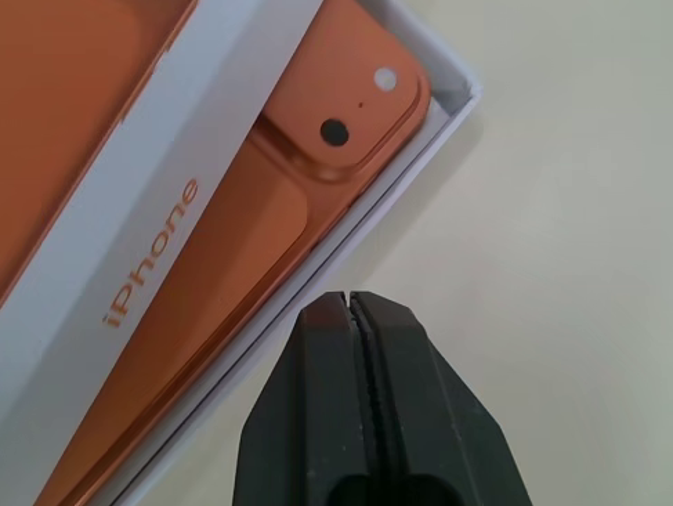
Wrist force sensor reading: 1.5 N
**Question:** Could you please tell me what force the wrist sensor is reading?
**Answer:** The wrist force sensor is reading 1.5 N.

**Question:** Please report how much more distance separates the camera from pixel 487,162 than from the point @ 335,115. Roughly is fine. Answer in a sentence.
**Answer:** The distance from the camera to pixel 487,162 exceeds that to the point @ 335,115 by 34mm.

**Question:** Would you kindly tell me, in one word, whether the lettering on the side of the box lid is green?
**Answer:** Orange

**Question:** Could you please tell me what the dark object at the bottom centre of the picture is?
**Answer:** The gripper's jaws

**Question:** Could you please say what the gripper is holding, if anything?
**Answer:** Nothing

